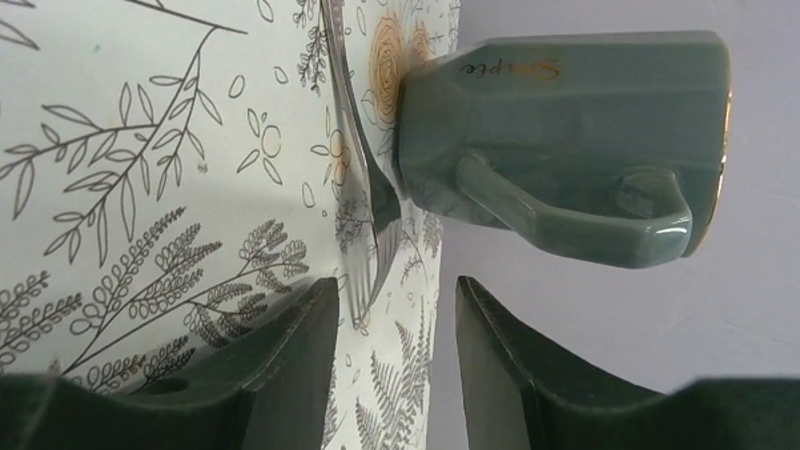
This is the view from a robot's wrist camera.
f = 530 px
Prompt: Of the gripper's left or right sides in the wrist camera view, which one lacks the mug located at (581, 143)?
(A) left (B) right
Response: (A) left

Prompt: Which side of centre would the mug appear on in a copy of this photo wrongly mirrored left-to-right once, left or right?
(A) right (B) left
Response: (B) left

